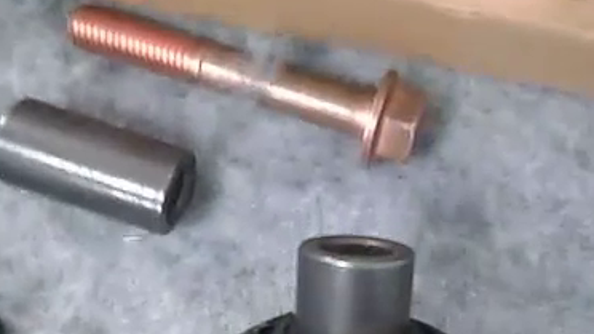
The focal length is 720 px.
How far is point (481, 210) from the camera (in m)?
0.15
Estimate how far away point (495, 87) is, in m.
0.16
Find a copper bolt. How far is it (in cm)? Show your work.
Location: (384, 114)
Opposite edges: (87, 50), (419, 124)
Size in the image = √((419 - 87)² + (124 - 50)²) = 340 px
True size ≈ 7.1 cm
Depth = focal length · true size / size in the image = 720 · 7.1 / 340 = 15.0 cm
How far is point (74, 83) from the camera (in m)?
0.15
